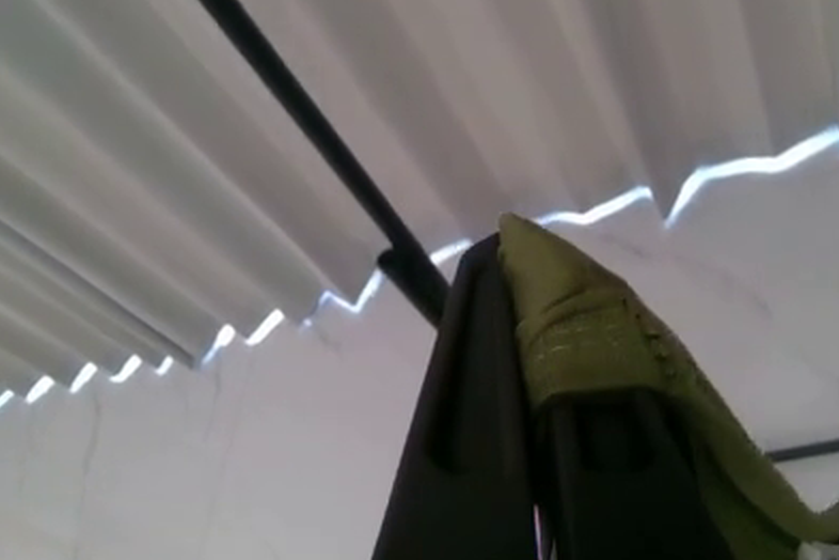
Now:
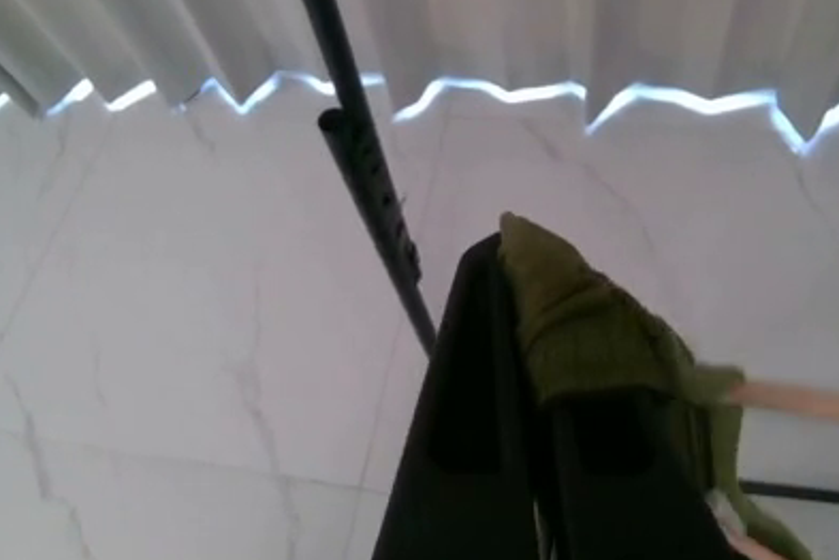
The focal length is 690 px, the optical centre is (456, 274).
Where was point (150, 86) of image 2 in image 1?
[278, 314]
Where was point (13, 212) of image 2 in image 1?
[190, 455]
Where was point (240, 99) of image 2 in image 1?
[352, 300]
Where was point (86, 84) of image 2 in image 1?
[227, 329]
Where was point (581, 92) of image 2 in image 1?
[648, 192]
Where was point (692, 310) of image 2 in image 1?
[833, 359]
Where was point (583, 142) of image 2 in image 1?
[666, 234]
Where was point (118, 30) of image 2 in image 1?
[241, 275]
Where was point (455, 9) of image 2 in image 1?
[508, 161]
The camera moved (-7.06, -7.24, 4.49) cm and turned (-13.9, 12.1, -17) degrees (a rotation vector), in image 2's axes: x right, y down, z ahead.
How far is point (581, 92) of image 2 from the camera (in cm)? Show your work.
Match in image 1: (648, 192)
Lens distortion: small
With the camera's turn undone = (648, 192) rotated by (13.9, -12.1, 17) degrees = (545, 63)
Shift in x = 545 - 581 = -36 px
Pixels from centre = 545 - 456 = 89 px
Depth = (focal length × move right - pixels from centre × move ahead) / shift = (690 × (-7.06) - 89 × 4.49) / (-36) = (-4871.4 - 399.61) / (-36) = -5271.01 / (-36) = 146.4 cm
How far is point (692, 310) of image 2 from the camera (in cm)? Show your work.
Match in image 1: (833, 359)
Lens distortion: small
With the camera's turn undone = (833, 359) rotated by (13.9, -12.1, 17) degrees = (645, 269)
Shift in x = 645 - 692 = -47 px
Pixels from centre = 645 - 456 = 189 px
Depth = (focal length × move right - pixels from centre × move ahead) / shift = (690 × (-7.06) - 189 × 4.49) / (-47) = (-4871.4 - 848.61) / (-47) = -5720.01 / (-47) = 121.7 cm
